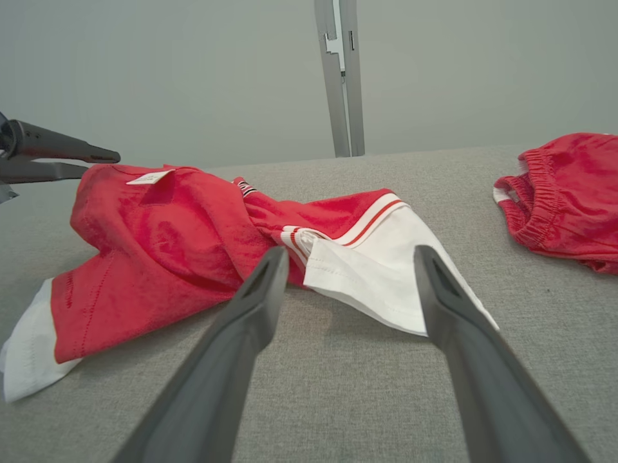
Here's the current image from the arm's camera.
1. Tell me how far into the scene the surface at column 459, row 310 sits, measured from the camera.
About 7.6 centimeters.
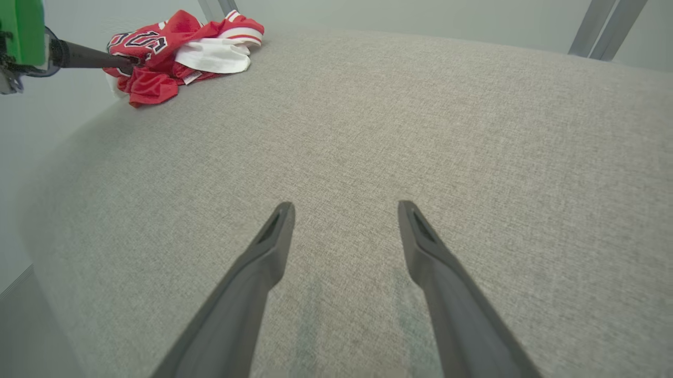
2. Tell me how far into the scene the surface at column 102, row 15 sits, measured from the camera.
About 58.1 centimeters.
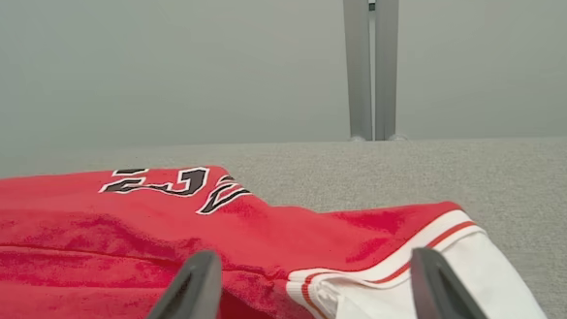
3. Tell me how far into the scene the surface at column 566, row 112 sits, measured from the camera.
About 72.3 centimeters.
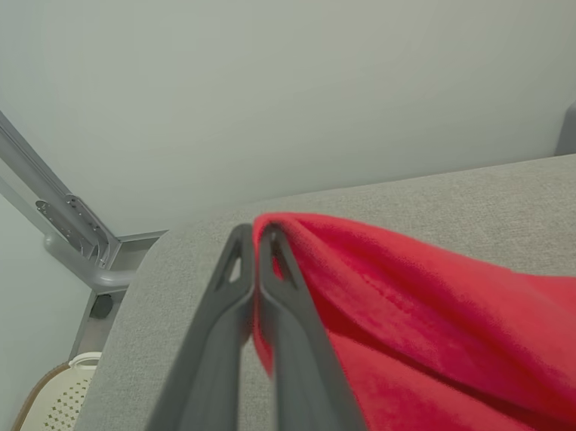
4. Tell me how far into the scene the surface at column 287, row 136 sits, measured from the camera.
About 66.0 centimeters.
